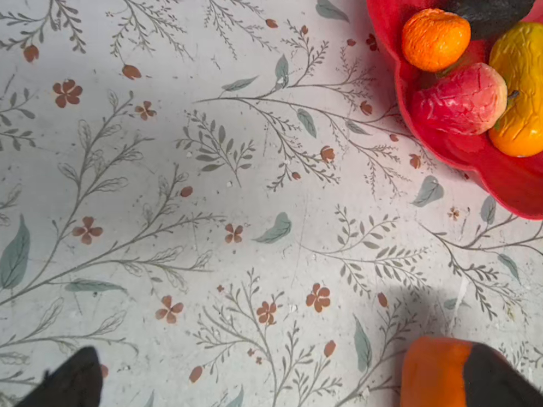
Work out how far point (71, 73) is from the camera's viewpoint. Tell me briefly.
It's roughly 22.3 cm from the lens.

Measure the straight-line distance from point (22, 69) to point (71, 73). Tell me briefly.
Looks like 2.6 cm.

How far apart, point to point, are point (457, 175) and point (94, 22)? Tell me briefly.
The distance is about 29.3 cm.

